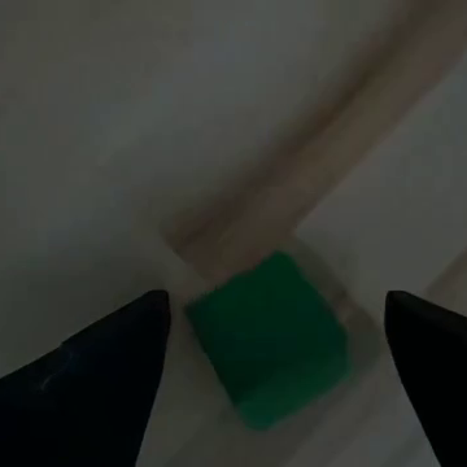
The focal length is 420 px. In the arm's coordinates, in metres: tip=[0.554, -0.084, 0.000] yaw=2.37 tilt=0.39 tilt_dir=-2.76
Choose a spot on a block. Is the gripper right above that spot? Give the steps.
Block: at (266, 340)
Going straight down, the gripper lands at: (278, 306)
Offset right in the image ~ -0.005 m
Offset up in the image ~ -0.008 m
Image right, in the arm's axes = (cos(yaw), sin(yaw)) = (cos(2.37), sin(2.37)) = (-0.717, 0.697)
Image up, in the arm's axes = (-sin(yaw), cos(yaw)) = (-0.697, -0.717)
Move = offset right * image right + offset up * image up = -0.005 * (-0.717, 0.697) + (-0.008) * (-0.697, -0.717) = (0.009, 0.002) m
New position = tip + move = (0.554, -0.084) + (0.009, 0.002) = (0.563, -0.082) m
Distance to move = sqrt(0.009**2 + 0.002**2) = 0.009 m
Lined up (within 0.02 m)? 0.009 < 0.02, so yes
